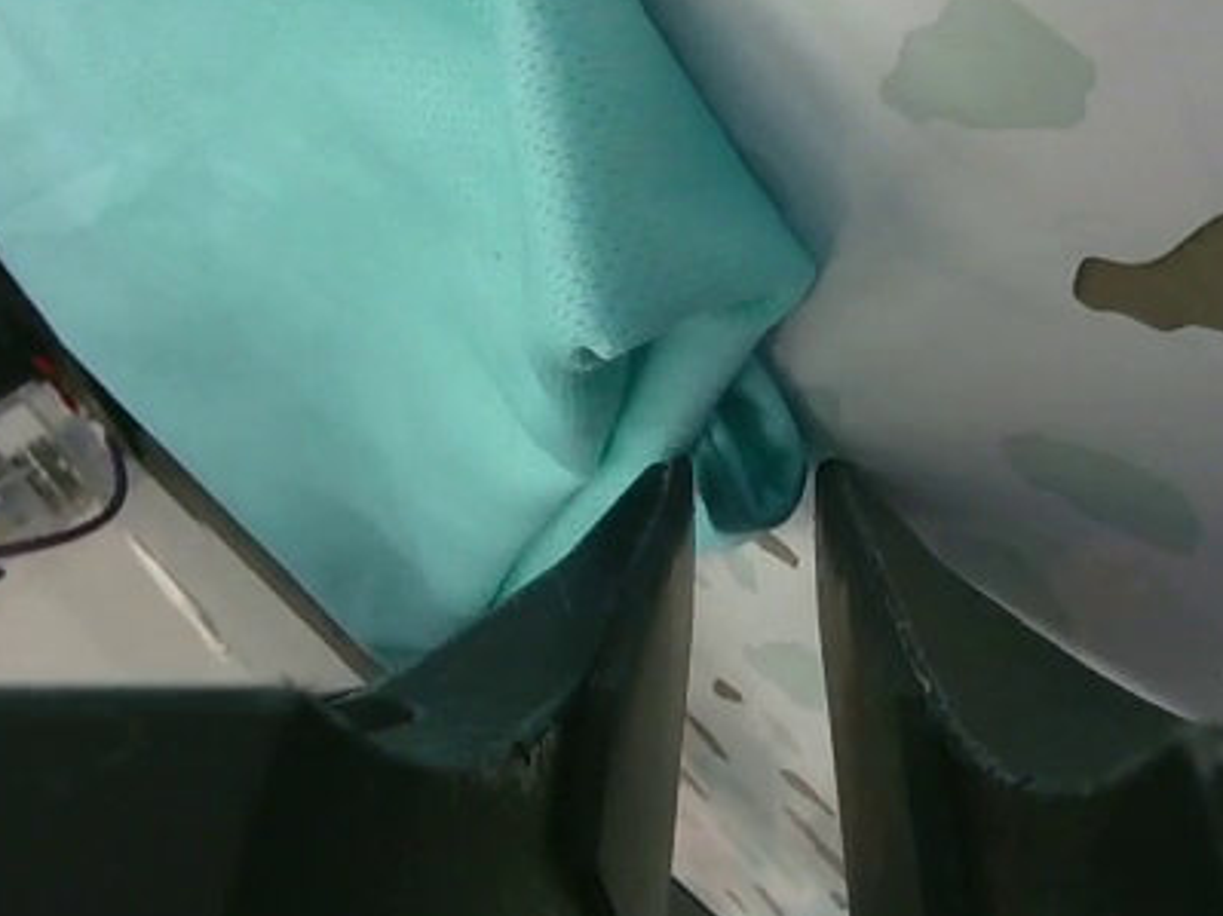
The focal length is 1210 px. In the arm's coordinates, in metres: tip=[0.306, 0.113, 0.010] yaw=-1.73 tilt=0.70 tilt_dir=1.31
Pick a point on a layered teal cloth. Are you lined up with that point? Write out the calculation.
Layered teal cloth: at (268, 56)
Spot straight below the gripper: (754, 488)
Offset right in the picture ≈ -0.067 m
Offset up in the picture ≈ 0.040 m
Picture right, in the arm's axes = (cos(yaw), sin(yaw)) = (cos(-1.73), sin(-1.73)) = (-0.159, -0.987)
Picture up, in the arm's axes = (-sin(yaw), cos(yaw)) = (0.987, -0.159)
Move = offset right × picture right + offset up × picture up = -0.067 × (-0.159, -0.987) + 0.040 × (0.987, -0.159) = (0.050, 0.060) m
Goal = tip + move = (0.306, 0.113) + (0.050, 0.060) = (0.356, 0.173) m
Length of the move = √(0.050² + 0.060²) = 0.078 m
Lined up (within 0.02 m)? 0.078 ≥ 0.02, so no
